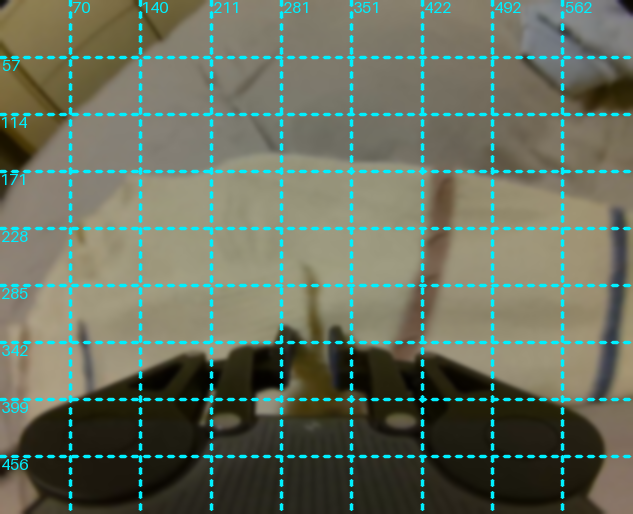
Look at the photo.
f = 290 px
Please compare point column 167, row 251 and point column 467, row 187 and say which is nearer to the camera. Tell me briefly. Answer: It's point column 467, row 187.
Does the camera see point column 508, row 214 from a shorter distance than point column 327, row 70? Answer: yes
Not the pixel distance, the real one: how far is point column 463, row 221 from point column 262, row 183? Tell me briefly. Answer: roughly 14.5 cm
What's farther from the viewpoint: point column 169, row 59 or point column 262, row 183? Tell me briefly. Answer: My answer is point column 169, row 59.
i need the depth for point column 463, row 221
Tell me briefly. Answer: Looks like 16.1 cm.
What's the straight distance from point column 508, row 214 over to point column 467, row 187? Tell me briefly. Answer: Best guess: 3.1 cm.
